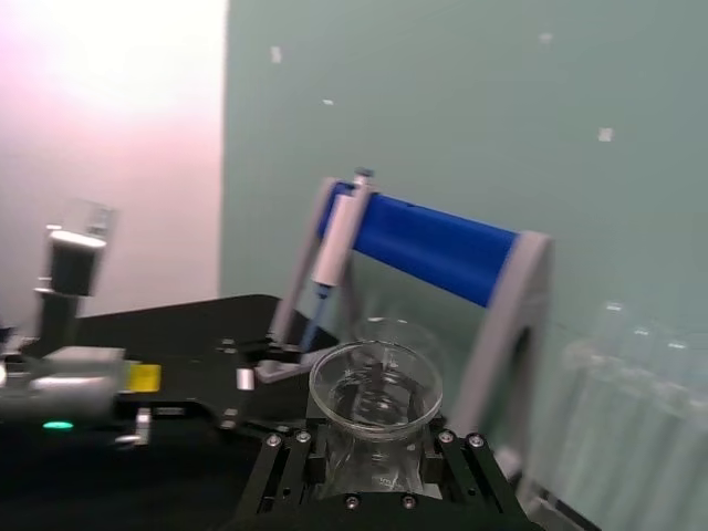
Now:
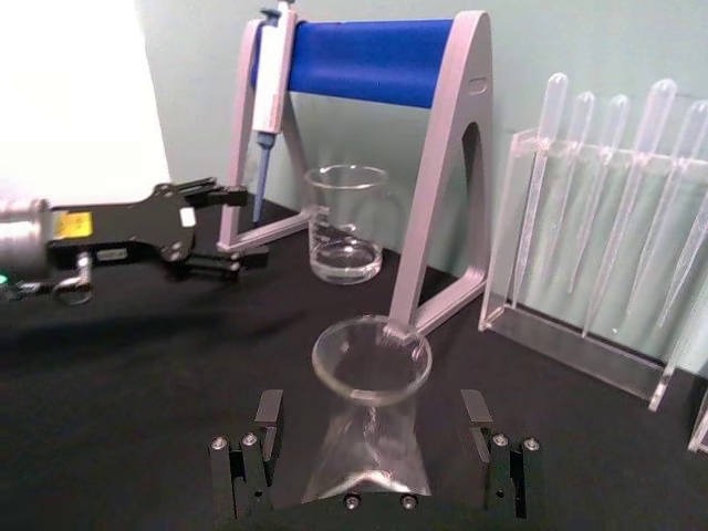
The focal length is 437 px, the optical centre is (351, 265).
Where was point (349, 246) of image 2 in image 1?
[386, 403]
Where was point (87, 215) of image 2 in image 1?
[156, 368]
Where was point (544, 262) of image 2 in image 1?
[586, 462]
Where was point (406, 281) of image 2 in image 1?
hidden
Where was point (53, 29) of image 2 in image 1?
[153, 139]
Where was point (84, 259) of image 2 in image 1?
[145, 416]
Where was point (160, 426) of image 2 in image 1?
out of view
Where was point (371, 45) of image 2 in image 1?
[436, 234]
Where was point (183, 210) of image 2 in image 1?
[240, 371]
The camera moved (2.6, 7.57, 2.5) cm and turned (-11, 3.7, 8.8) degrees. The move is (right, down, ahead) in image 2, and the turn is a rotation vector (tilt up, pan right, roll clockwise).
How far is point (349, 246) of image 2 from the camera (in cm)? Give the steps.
In image 1: (386, 403)
Lens distortion: small
Without the rotation = (386, 403) rotated by (11, -3.7, -8.8) degrees = (370, 310)
Shift in y = 310 - 246 = 64 px
Pixels from centre = 310 - 265 = 45 px
Depth = (focal length * move down - pixels from centre * move ahead) / shift = (437 * 7.57 - 45 * 2.5) / 64 = (3308.09 - 112.5) / 64 = 3195.59 / 64 = 49.9 cm
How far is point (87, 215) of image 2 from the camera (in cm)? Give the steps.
In image 1: (156, 368)
Lens distortion: small
Without the rotation = (156, 368) rotated by (11, -3.7, -8.8) degrees = (140, 315)
Shift in y = 315 - 215 = 100 px
Pixels from centre = 315 - 265 = 50 px
Depth = (focal length * move down - pixels from centre * move ahead) / shift = (437 * 7.57 - 50 * 2.5) / 100 = (3308.09 - 125) / 100 = 3183.09 / 100 = 31.8 cm
